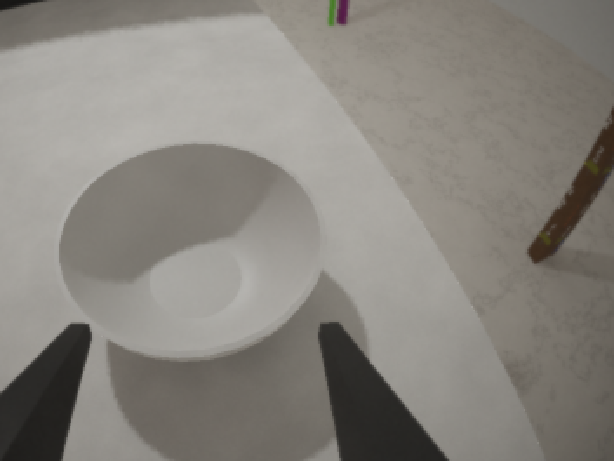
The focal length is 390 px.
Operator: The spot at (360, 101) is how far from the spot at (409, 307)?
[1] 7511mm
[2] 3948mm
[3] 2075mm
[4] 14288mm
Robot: [3] 2075mm
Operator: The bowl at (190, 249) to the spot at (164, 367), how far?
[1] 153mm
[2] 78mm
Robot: [2] 78mm
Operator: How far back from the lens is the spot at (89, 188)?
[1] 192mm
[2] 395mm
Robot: [1] 192mm
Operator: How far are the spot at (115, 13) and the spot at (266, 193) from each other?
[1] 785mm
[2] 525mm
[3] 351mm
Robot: [2] 525mm
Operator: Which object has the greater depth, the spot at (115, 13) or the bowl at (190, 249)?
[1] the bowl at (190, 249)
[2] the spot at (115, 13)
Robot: [2] the spot at (115, 13)
